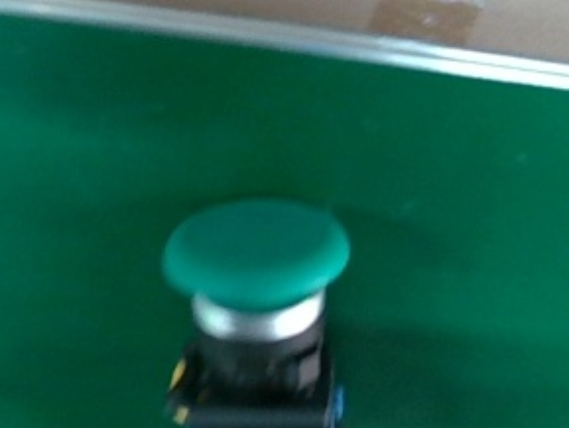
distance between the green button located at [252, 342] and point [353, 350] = 3.6 cm
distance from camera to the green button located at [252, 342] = 16.0 cm
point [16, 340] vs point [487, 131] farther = Point [16, 340]
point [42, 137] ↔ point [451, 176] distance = 9.1 cm
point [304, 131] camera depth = 16.8 cm
